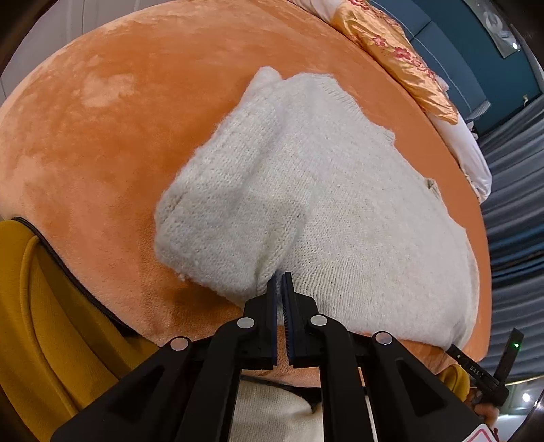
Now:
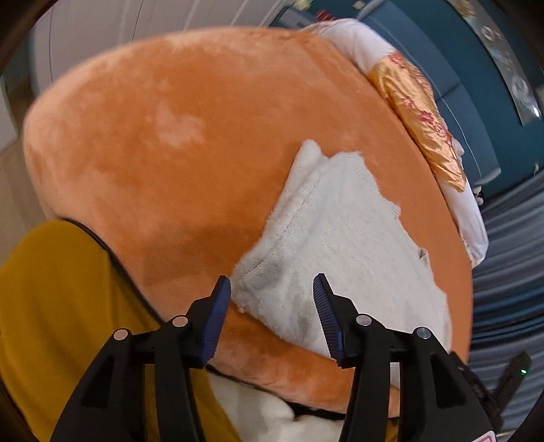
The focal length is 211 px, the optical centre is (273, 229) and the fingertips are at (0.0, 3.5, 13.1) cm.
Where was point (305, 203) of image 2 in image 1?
[250, 115]
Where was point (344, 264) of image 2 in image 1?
[327, 196]
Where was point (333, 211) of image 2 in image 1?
[302, 130]
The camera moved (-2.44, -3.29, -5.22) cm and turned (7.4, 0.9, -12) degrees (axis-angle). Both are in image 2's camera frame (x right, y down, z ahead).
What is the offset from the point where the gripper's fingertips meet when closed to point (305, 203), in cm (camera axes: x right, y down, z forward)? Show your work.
Same point in image 1: (250, 115)
Lens distortion: too large to triangulate
Depth by eye ≈ 18.0 cm
Right of the camera = (x − centre x) × depth / focal length = (305 − 273) × 18.0 / 211 = 2.7 cm
Down from the camera = (y − centre y) × depth / focal length = (203 − 229) × 18.0 / 211 = -2.2 cm
Offset = (right, down, depth) − fingertips = (2.7, -2.2, 18.0) − (0.0, 3.5, 13.1) = (2.7, -5.7, 4.9) cm
Would the fingertips close on that exact spot? no
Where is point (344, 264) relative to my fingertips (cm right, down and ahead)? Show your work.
Same point in image 1: (327, 196)
Lens distortion: too large to triangulate
Depth by eye ≈ 20.5 cm
Right of the camera ≈ 7.2 cm
Down from the camera ≈ 3.5 cm
Offset = (right, down, depth) − fingertips = (7.2, 3.5, 20.5) − (0.0, 3.5, 13.1) = (7.2, 0.0, 7.4) cm
Would the fingertips close on that exact spot? no
